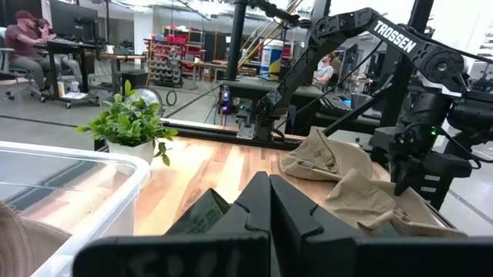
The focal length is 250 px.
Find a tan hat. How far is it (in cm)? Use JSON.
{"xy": [324, 158], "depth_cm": 64.4}
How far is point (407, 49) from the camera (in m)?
0.466
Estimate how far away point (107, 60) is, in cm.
360.9
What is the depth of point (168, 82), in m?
4.180
